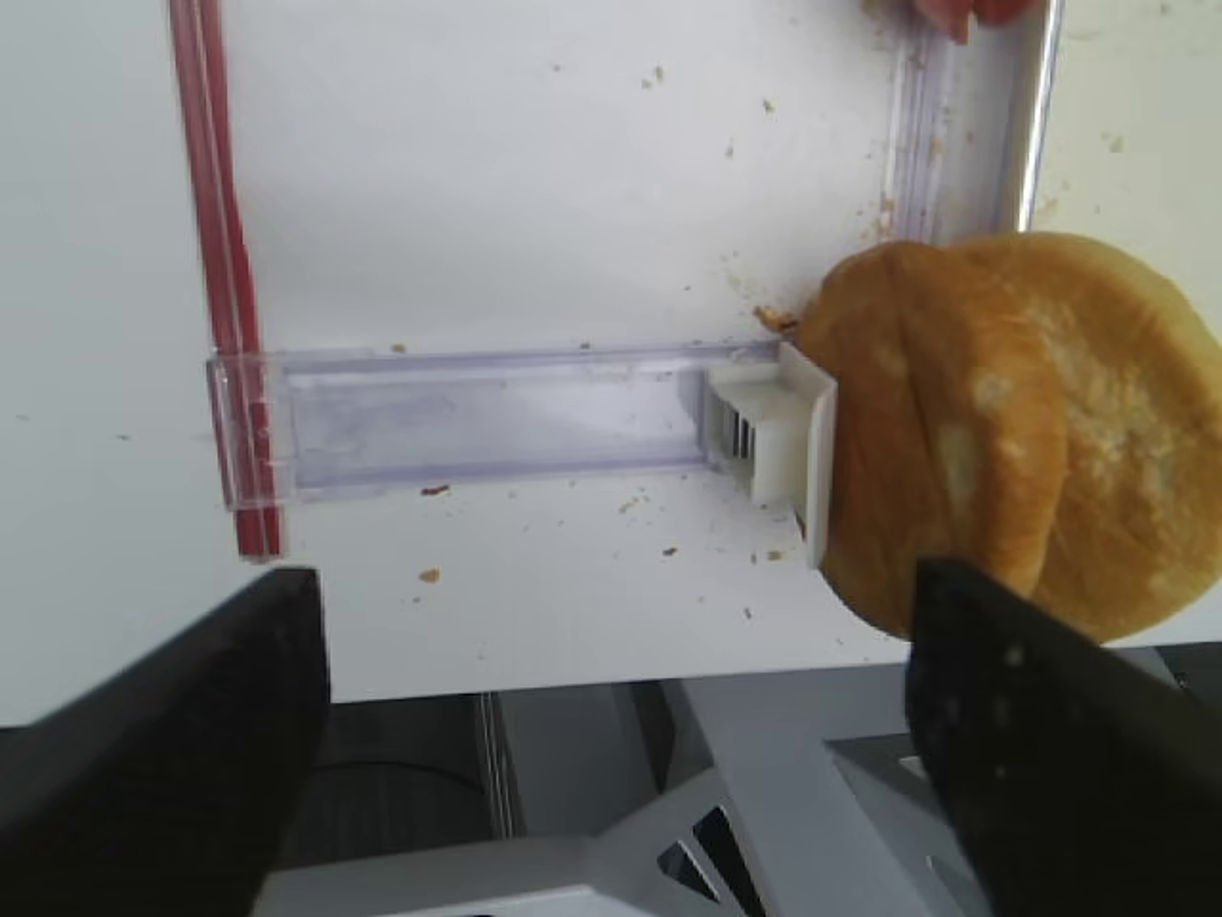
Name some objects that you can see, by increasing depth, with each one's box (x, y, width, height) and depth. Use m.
brown bread bun: [796, 243, 271, 391], 0.176 m
brown bread bun: [951, 233, 271, 407], 0.184 m
red strip: [168, 0, 113, 560], 0.204 m
white plastic block: [703, 342, 133, 225], 0.206 m
clear plastic strip: [882, 11, 69, 230], 0.233 m

